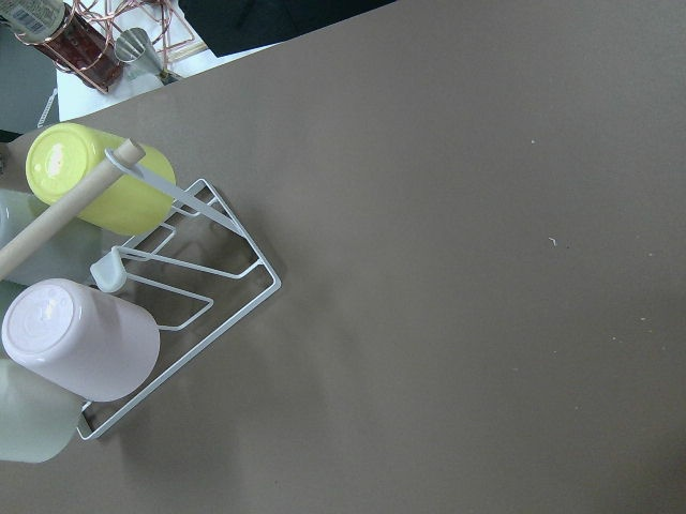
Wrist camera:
Input: I'd like the distance from the camera to the surface at (x=501, y=199).
Output: 41.2 centimetres
Input: what is distance of the surface at (x=445, y=202) to the camera
Output: 42.3 centimetres
Input: Depth to the surface at (x=431, y=262), please.
Output: 41.6 centimetres
Input: Let me know the depth of the surface at (x=124, y=485).
Output: 44.0 centimetres
Input: Depth to the surface at (x=297, y=444), please.
Output: 41.2 centimetres
Input: How far back from the lens is the surface at (x=338, y=75)?
Output: 47.4 centimetres
Input: I want to know how far the surface at (x=482, y=106) is from the camera.
Output: 43.2 centimetres
Input: Determine the distance from the surface at (x=431, y=262) to the surface at (x=297, y=444).
Output: 18.7 centimetres
